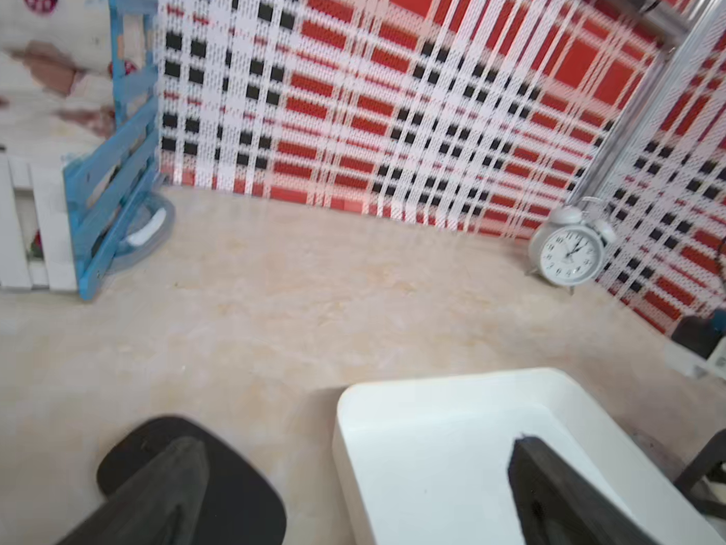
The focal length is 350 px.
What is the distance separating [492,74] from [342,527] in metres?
0.684

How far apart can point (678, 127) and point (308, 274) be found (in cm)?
80.1

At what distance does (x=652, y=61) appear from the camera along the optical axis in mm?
724

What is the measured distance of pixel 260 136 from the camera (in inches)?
22.19

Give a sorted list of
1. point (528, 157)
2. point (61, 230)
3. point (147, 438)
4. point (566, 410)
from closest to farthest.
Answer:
point (147, 438)
point (61, 230)
point (566, 410)
point (528, 157)

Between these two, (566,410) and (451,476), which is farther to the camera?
(566,410)

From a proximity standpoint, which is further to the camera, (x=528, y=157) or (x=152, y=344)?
(x=528, y=157)

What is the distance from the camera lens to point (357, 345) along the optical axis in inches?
14.50

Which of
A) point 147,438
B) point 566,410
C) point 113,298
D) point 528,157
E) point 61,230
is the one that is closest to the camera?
point 147,438

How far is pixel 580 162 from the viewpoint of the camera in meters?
0.818

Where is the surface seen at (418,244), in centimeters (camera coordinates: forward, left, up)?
(62.4, -9.8, 4.7)

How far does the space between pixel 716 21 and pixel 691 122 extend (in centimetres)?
17.3

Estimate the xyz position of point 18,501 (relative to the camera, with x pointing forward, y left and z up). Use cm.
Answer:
(18.3, 18.4, -11.4)

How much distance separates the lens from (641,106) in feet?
2.460

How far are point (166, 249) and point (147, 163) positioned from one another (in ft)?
0.513

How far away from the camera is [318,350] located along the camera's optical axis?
343mm

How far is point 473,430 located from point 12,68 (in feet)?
1.884

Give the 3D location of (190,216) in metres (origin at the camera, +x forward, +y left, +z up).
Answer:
(0.450, 0.228, 0.069)

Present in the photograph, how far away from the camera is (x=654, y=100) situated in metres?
0.736

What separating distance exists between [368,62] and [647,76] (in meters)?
0.615

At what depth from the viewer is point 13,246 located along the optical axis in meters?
0.253

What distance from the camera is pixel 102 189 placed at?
0.996ft

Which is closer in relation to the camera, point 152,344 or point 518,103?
point 152,344
